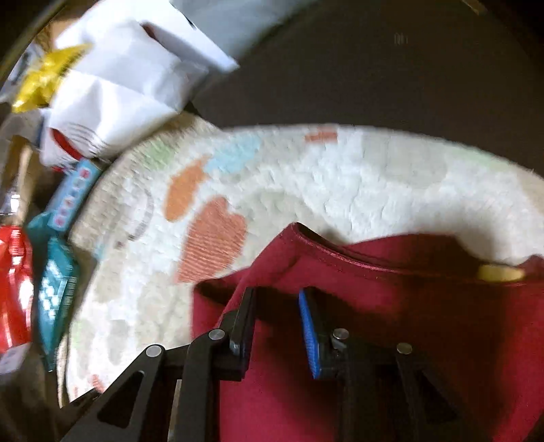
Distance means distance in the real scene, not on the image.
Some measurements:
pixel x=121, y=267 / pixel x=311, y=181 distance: 29.2 cm
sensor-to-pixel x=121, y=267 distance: 25.7 cm
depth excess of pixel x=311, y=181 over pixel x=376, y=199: 3.6 cm
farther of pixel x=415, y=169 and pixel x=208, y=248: pixel x=208, y=248
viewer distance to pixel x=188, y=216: 23.4 cm
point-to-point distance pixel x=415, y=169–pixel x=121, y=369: 38.2 cm
